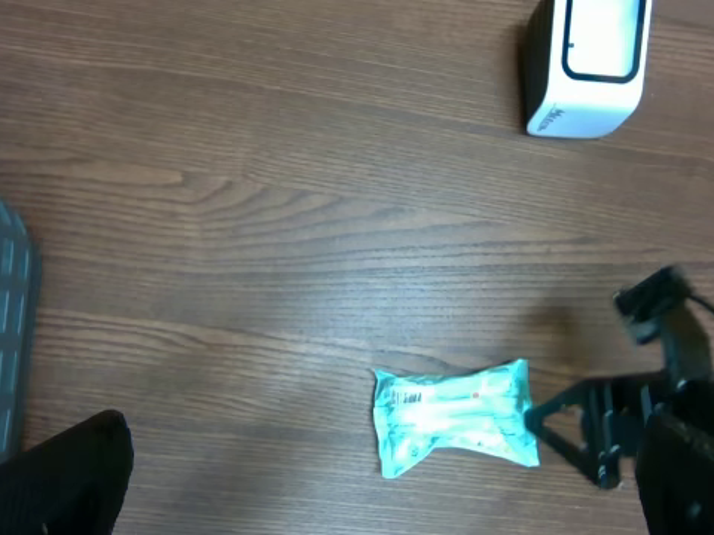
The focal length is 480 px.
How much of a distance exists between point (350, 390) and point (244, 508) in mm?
118

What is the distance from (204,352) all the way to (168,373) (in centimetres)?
3.0

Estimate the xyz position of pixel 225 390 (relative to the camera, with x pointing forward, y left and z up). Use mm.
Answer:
(378, 102, -95)

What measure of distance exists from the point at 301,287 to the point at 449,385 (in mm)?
147

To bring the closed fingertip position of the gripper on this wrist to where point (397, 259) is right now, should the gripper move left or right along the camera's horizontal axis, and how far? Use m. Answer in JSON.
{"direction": "right", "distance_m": 0.032}

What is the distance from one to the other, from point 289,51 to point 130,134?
0.511 ft

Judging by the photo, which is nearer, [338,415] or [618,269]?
[338,415]

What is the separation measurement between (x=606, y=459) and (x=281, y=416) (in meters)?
0.231

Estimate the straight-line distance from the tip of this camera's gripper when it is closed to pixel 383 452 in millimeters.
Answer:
309

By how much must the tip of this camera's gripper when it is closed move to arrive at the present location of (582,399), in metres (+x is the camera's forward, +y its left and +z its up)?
(0.208, -0.142, -0.050)

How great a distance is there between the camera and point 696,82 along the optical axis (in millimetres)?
492

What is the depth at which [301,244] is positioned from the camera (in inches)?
16.01

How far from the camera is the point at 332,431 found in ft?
1.255

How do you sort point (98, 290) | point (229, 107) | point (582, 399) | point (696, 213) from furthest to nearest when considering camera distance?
point (696, 213), point (229, 107), point (98, 290), point (582, 399)

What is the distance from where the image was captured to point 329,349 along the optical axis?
1.292ft

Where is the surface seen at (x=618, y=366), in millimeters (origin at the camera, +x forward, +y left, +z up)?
(423, -235, -89)

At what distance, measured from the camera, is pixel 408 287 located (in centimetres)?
41.1

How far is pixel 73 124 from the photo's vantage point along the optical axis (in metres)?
0.402

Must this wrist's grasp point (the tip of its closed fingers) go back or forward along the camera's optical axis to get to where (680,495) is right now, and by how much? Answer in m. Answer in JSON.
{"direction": "back", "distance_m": 0.022}

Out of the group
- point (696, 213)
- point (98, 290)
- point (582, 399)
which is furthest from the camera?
point (696, 213)

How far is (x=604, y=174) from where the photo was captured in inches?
18.00

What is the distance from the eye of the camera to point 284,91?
43.0 cm

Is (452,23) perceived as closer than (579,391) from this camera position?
No

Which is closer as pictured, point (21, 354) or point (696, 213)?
point (21, 354)

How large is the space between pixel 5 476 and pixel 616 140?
1.723 ft

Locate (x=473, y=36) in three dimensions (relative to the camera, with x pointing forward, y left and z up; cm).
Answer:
(46.6, -11.4, 22.6)

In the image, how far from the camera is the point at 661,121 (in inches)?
18.79
